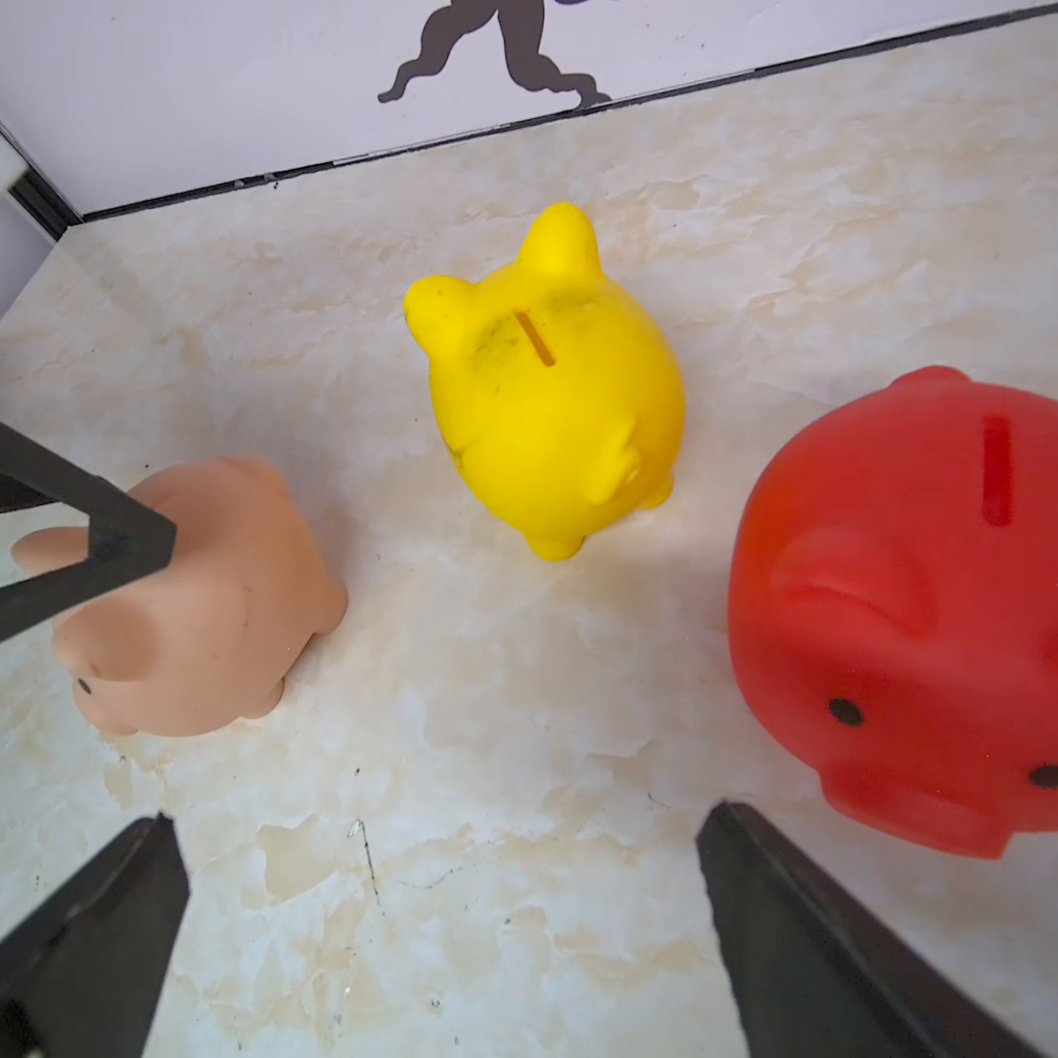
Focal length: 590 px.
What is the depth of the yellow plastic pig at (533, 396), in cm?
22.3
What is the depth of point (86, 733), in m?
0.332
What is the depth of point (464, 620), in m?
0.287
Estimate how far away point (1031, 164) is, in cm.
29.9
